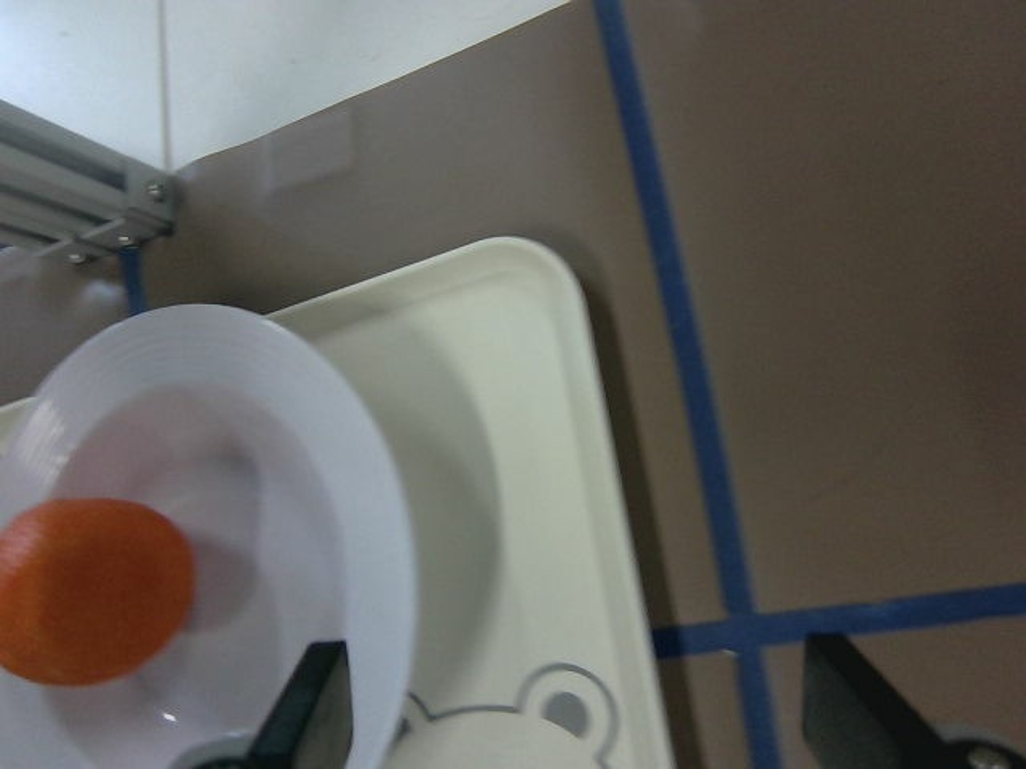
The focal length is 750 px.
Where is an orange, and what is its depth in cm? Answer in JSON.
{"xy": [98, 575], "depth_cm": 27.5}
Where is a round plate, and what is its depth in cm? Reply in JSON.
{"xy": [197, 412], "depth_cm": 30.3}
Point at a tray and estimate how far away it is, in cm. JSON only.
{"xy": [465, 351], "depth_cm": 28.1}
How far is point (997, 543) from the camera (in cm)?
21.4
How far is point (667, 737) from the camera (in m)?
0.243
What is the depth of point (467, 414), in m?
0.279
